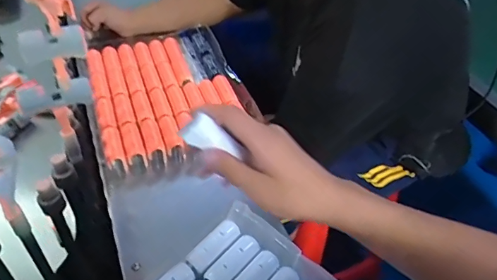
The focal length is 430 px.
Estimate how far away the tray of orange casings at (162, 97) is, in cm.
84.0
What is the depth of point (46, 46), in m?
0.54
